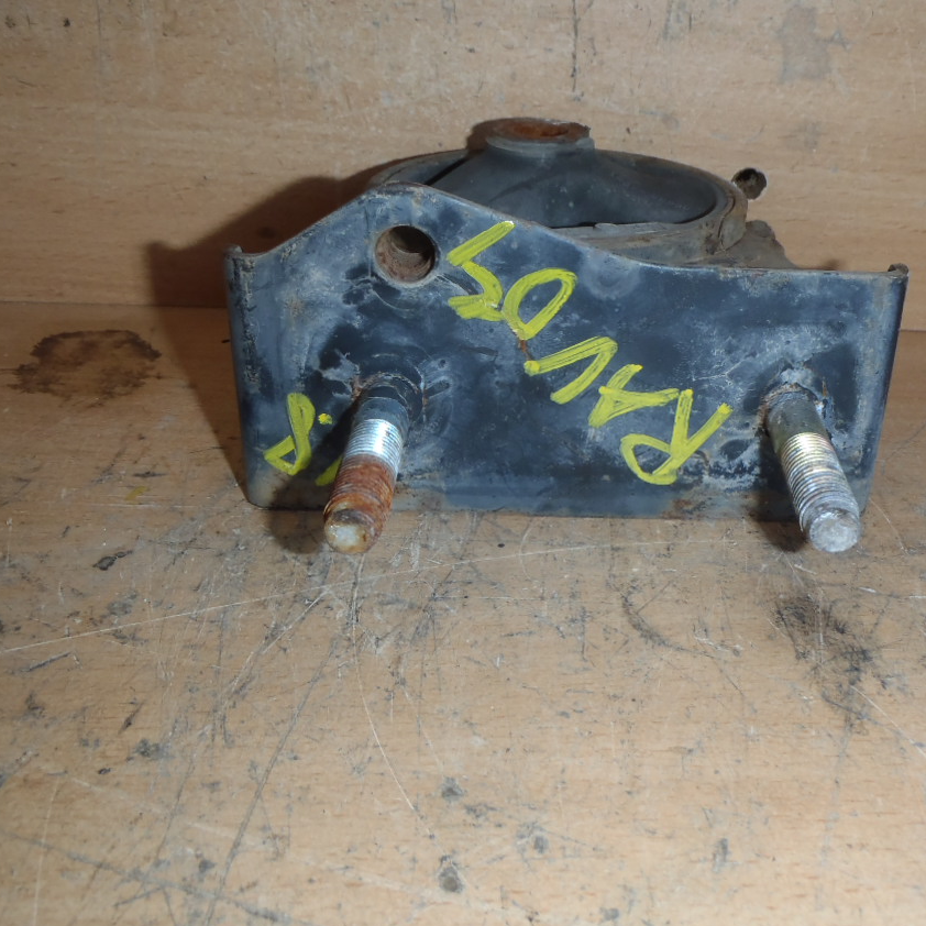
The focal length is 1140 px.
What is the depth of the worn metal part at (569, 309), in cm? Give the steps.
Opposite edges: (227, 317), (902, 317)
Physical size ≈ 16.0 cm
Size in the image = 902 − 227 = 675 px
Depth = focal length × physical size / size in the image = 1140 × 16.0 / 675 = 27.0 cm
